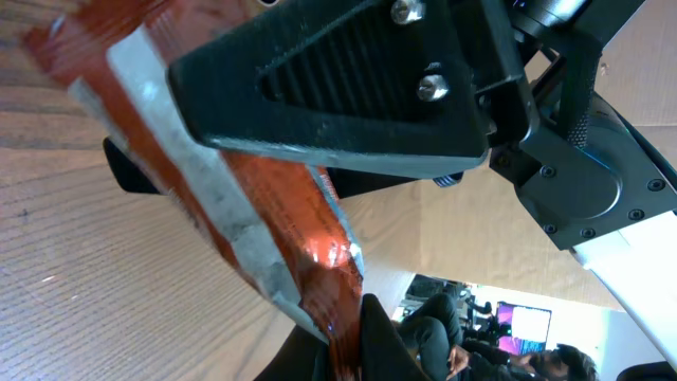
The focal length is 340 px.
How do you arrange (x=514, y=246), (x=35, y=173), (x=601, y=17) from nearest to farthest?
1. (x=601, y=17)
2. (x=35, y=173)
3. (x=514, y=246)

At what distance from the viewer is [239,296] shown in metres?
0.30

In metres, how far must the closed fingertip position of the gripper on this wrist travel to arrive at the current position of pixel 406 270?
0.77

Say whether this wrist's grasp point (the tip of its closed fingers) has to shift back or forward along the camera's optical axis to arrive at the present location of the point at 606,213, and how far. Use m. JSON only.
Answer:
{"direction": "forward", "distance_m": 0.073}

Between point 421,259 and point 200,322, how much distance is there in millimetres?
743

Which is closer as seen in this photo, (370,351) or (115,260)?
(370,351)

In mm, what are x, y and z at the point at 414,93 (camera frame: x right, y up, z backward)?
(17, 22, -78)

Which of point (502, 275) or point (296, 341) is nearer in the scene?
point (296, 341)

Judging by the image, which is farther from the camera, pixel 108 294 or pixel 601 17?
pixel 108 294

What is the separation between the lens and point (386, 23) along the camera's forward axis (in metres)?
0.08

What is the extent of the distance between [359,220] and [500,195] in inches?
17.76

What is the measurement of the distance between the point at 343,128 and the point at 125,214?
0.19m

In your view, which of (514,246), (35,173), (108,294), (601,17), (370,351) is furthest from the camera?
(514,246)

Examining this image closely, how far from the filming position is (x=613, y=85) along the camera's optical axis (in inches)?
28.02

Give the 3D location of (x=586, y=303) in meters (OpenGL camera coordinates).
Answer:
(0.545, -0.249, -0.755)

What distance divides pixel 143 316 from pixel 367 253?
40.0 cm

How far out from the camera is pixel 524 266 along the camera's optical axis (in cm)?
80.7

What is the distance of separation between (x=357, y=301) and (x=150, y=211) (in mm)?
187

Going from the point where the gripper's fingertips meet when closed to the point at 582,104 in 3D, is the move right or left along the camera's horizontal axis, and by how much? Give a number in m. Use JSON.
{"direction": "right", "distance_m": 0.109}

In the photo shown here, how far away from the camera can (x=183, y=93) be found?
60mm

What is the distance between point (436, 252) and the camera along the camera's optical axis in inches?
35.74

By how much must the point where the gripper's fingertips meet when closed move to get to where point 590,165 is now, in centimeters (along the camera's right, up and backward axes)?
(11.4, 4.5, -5.9)

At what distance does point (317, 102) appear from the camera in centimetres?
7.1

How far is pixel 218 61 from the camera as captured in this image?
6.2 centimetres

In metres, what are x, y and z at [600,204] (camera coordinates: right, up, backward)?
(0.122, -0.007, -0.160)

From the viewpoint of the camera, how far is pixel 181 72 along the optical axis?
5.9 cm

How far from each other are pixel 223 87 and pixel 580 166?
16.1cm
